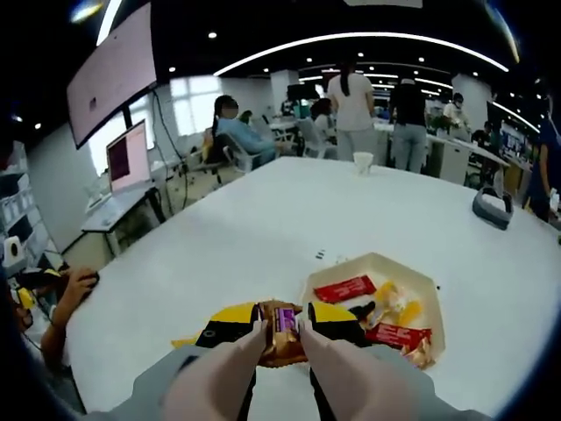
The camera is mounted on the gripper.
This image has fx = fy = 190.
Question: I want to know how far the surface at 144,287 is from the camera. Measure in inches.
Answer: 11.4 in

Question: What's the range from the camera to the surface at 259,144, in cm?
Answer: 160.9 cm

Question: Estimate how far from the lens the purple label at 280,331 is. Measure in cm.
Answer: 9.5 cm

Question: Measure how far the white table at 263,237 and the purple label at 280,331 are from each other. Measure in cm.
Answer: 30.5 cm

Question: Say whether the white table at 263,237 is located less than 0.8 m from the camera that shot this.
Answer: yes

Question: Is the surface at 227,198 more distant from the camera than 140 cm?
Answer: no

